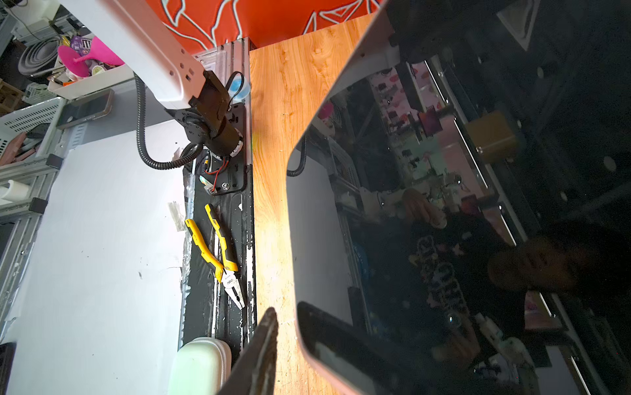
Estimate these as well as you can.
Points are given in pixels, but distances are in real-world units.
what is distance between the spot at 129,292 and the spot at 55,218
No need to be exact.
Straight line: 0.29 m.

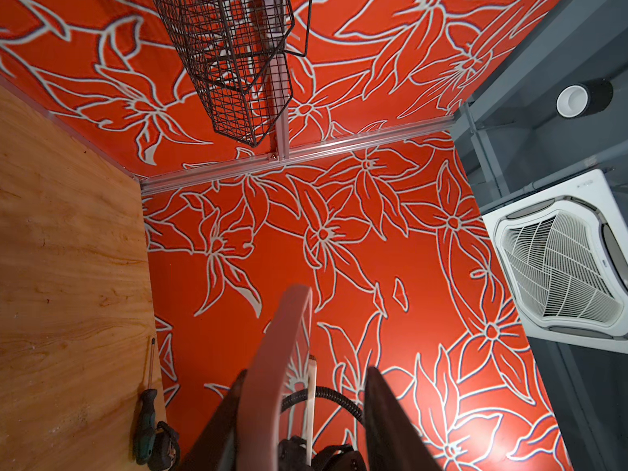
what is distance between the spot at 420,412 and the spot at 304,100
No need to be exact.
Straight line: 0.77 m.

